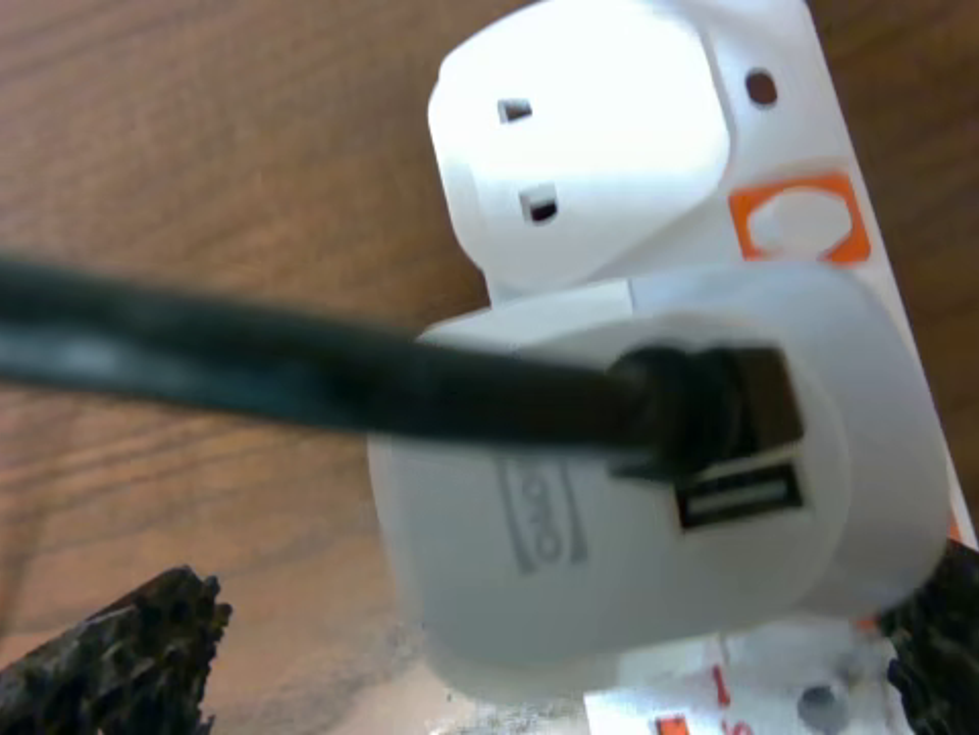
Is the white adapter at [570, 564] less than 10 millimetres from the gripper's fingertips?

no

